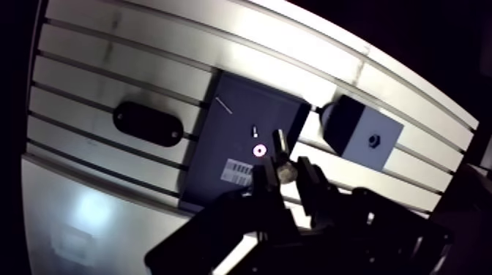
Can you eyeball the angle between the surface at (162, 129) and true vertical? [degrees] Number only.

65

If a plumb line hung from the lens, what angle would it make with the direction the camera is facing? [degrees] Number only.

21

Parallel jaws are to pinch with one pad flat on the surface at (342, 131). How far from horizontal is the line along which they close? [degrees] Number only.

3

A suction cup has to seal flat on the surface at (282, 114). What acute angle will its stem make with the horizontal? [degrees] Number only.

90

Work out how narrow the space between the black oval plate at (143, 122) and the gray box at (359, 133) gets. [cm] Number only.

19.3

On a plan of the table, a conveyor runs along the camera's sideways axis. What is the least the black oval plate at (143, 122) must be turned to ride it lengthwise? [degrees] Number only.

25

